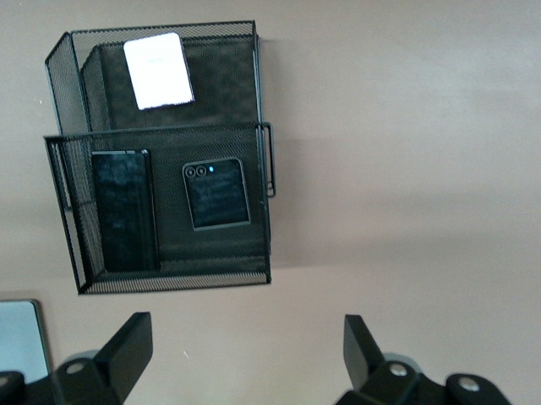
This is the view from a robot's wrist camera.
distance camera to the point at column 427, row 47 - 0.492m
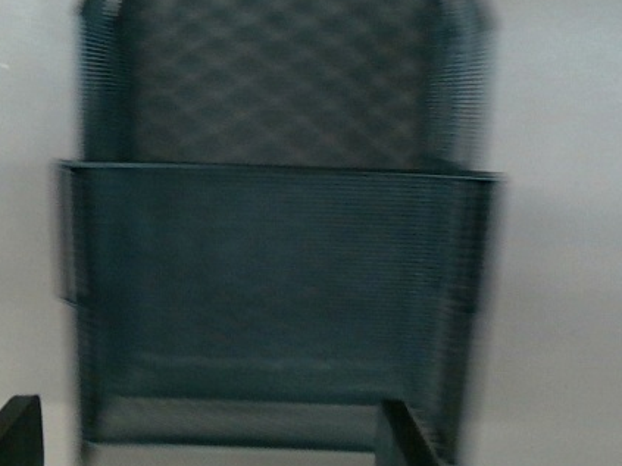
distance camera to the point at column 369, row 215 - 0.476m
